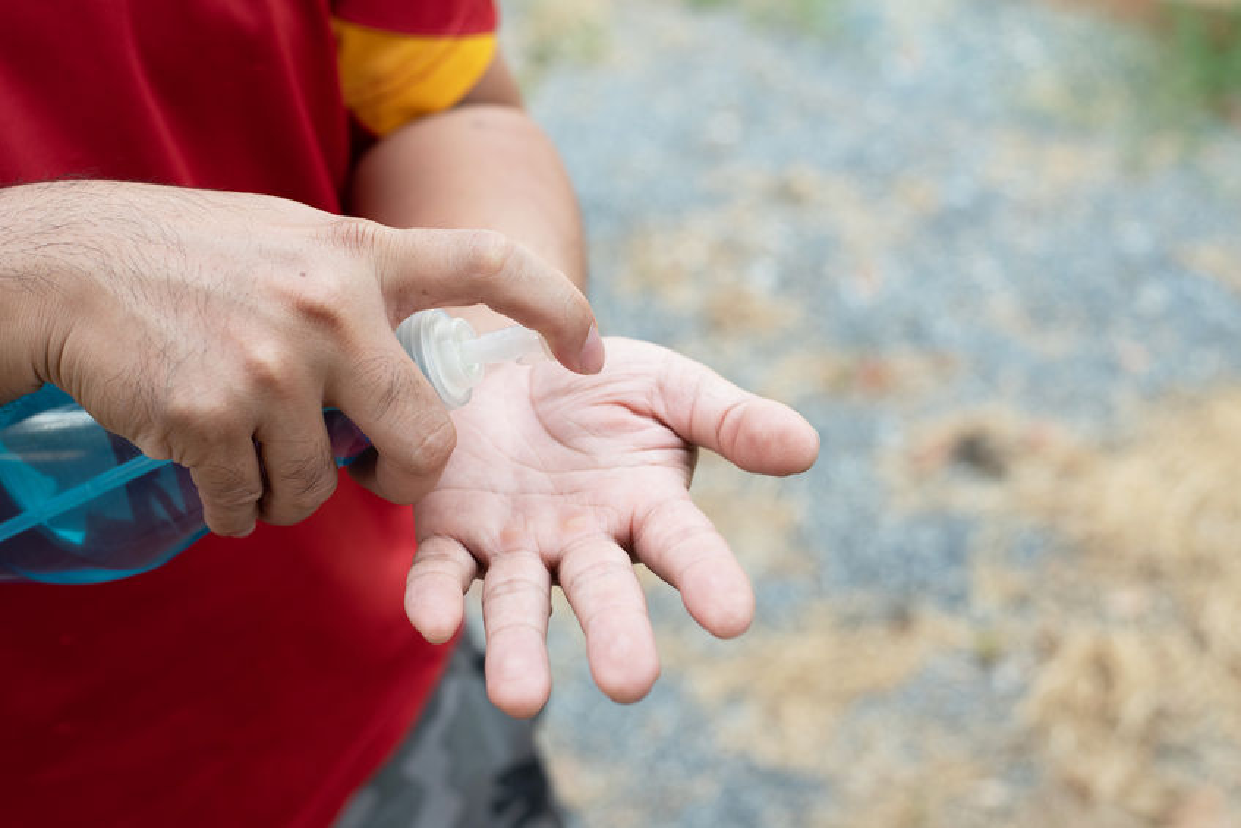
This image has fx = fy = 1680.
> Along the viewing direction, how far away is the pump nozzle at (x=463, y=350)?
About 593 mm
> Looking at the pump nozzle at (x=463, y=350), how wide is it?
About 30 mm
